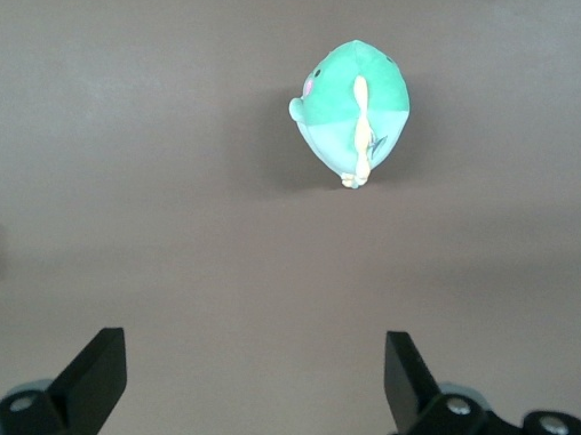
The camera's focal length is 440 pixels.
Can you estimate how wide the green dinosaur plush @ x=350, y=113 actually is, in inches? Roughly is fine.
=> about 5in
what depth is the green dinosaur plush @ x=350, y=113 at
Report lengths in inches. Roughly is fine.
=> about 16in
